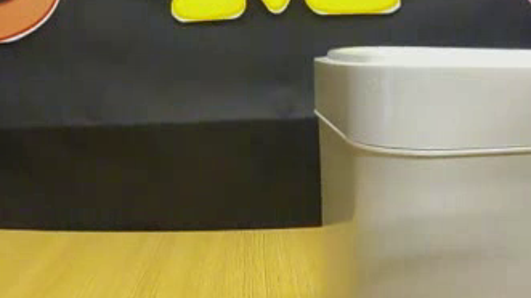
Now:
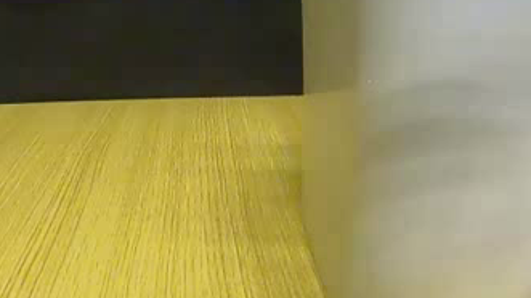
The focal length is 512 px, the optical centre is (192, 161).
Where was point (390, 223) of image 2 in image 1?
out of view
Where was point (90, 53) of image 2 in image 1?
[142, 188]
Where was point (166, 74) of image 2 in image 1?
[211, 208]
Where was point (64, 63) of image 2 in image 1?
[119, 196]
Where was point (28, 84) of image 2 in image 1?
[85, 212]
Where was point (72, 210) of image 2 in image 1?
out of view
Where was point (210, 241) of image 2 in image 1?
out of view
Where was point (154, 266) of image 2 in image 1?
out of view
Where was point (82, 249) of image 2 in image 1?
out of view
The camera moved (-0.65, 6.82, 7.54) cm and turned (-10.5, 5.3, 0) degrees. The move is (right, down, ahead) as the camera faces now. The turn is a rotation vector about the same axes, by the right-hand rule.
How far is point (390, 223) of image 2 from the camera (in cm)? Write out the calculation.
Same point in image 1: out of view, so can't triangulate
Depth by eye: about 21.0 cm
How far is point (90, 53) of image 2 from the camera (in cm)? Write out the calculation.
Same point in image 1: (142, 188)
Lens distortion: too large to triangulate
Depth by eye: about 63.0 cm
